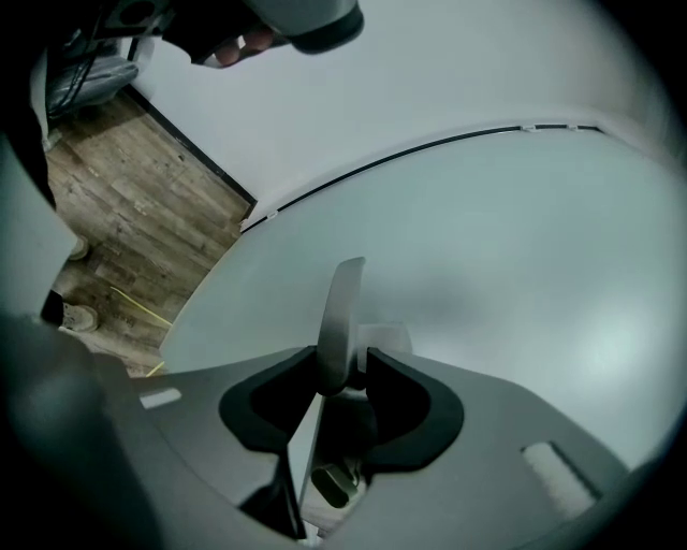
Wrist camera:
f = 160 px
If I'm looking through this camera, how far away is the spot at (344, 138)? 57 cm
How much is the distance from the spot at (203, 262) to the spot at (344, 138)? 96 cm
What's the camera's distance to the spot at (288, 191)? 78 cm
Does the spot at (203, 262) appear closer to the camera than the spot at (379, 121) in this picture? no
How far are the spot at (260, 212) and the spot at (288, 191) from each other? 22 cm
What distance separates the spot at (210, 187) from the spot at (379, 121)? 101 cm
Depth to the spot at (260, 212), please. 86 cm
